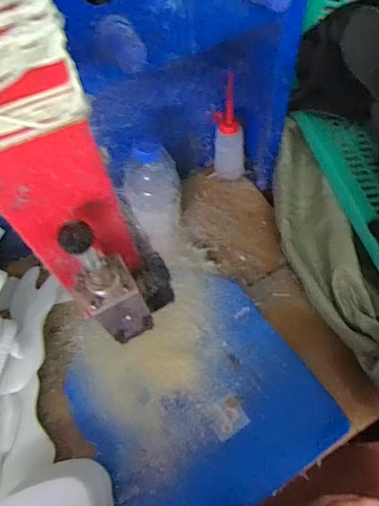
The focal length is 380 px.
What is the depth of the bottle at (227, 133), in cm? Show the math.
Opposite edges: (229, 72), (229, 180)
Actual size ≈ 17.9 cm
Apparent size = 180 - 72 = 108 px
Depth = focal length · actual size / apparent size = 380 · 17.9 / 108 = 63.0 cm
